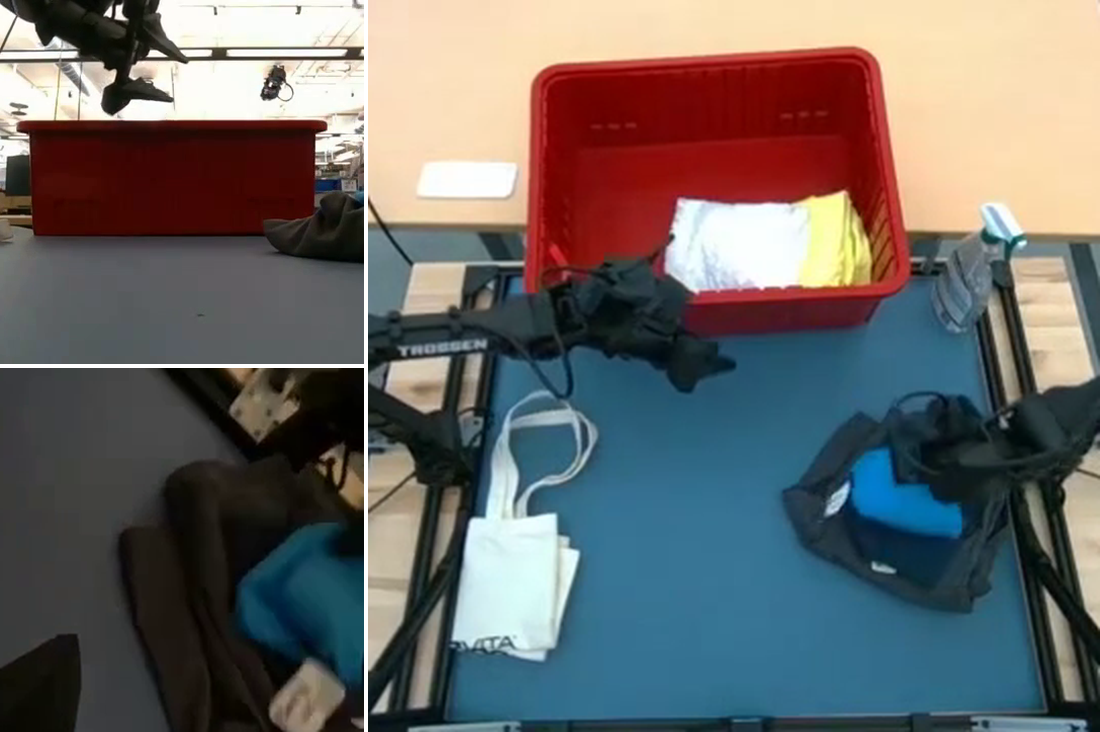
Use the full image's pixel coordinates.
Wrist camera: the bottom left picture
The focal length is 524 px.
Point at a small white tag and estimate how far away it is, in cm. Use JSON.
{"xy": [306, 700], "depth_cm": 37.0}
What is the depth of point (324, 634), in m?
0.37
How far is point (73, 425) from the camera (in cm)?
43.5
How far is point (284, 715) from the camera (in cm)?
37.0
